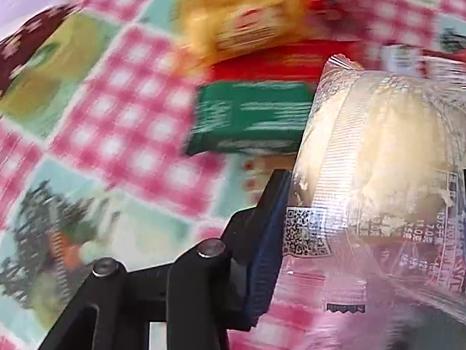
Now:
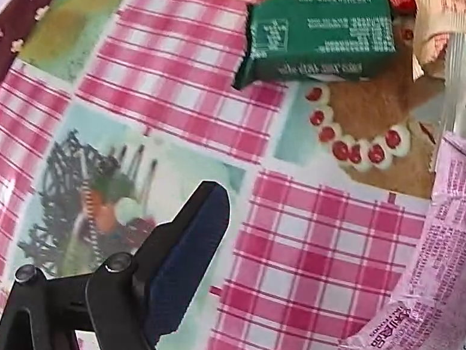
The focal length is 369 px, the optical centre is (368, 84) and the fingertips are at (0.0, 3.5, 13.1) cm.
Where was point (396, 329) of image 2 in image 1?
out of view
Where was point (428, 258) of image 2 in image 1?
[339, 298]
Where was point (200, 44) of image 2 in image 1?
[157, 116]
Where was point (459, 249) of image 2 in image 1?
[365, 290]
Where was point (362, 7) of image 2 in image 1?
[289, 93]
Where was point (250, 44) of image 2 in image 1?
[198, 120]
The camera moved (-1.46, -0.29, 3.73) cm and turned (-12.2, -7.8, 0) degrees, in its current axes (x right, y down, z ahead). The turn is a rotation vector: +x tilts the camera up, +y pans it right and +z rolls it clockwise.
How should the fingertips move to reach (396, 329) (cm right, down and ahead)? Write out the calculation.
In image 1: out of view, so can't triangulate
Estimated depth: about 11.1 cm
Right of the camera: about 1.0 cm
Down from the camera: about 8.8 cm
Offset = (right, down, depth) - fingertips = (1.0, 8.8, 11.1) - (0.0, 3.5, 13.1) = (1.0, 5.3, -2.0) cm
Would the fingertips close on that exact spot? no
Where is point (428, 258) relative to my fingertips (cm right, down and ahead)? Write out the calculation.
In image 1: (339, 298)
Lens distortion: too large to triangulate
Estimated depth: about 12.2 cm
Right of the camera: about 2.2 cm
Down from the camera: about 6.3 cm
Offset = (right, down, depth) - fingertips = (2.2, 6.3, 12.2) - (0.0, 3.5, 13.1) = (2.2, 2.8, -0.9) cm
Would the fingertips close on that exact spot? no
